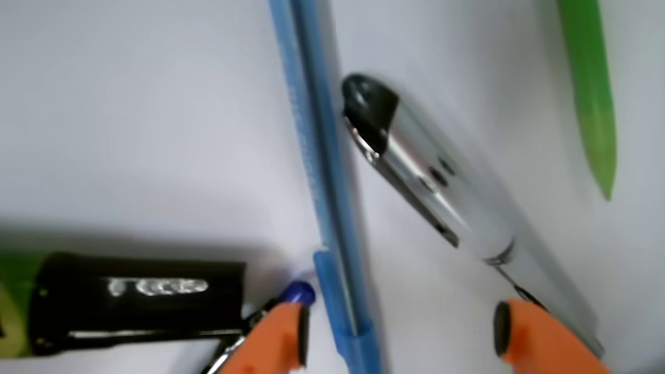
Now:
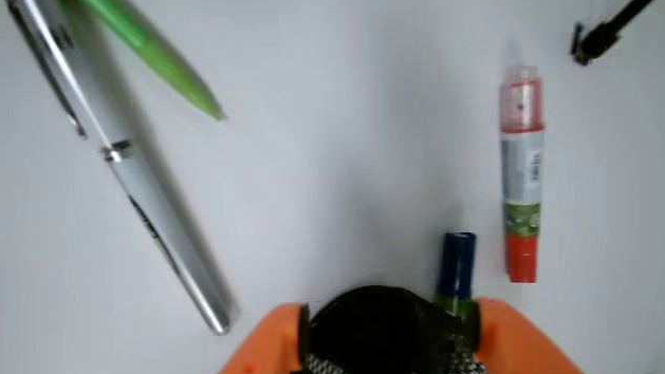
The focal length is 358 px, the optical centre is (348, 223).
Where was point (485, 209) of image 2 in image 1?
out of view
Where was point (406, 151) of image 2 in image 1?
out of view
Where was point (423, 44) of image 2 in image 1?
out of view
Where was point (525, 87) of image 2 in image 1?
out of view
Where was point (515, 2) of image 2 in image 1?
out of view
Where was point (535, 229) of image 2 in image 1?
out of view
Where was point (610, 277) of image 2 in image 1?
out of view
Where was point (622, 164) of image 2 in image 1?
out of view
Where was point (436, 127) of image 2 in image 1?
out of view
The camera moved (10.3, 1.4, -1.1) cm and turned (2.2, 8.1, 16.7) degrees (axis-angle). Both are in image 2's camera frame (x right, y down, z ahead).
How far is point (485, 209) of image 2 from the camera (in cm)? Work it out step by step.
In image 1: out of view, so can't triangulate
Estimated depth: about 22.0 cm
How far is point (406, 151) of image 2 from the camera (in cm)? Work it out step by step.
In image 1: out of view, so can't triangulate
Estimated depth: about 18.1 cm
